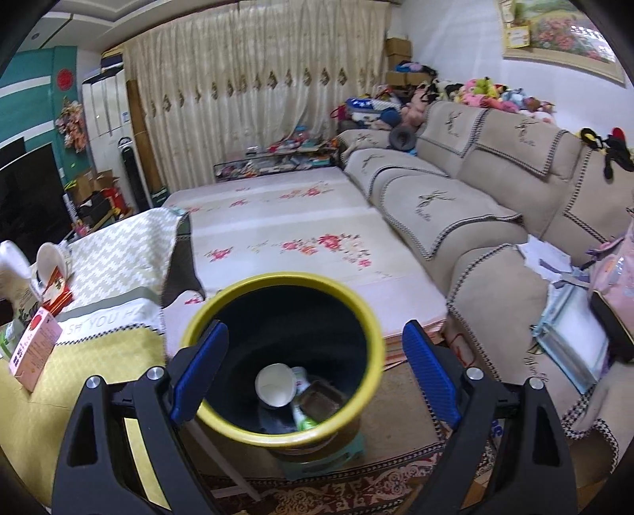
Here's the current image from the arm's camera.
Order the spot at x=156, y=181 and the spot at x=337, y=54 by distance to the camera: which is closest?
the spot at x=337, y=54

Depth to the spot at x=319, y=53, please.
1.9 metres

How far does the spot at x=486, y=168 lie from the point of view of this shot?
1.1 metres

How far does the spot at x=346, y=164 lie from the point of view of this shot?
1.9 metres

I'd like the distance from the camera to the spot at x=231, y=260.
1.2 metres

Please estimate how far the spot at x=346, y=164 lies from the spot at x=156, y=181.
2.2 metres

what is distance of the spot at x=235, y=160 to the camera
2.5 metres

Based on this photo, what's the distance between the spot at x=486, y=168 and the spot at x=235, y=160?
2.4 metres

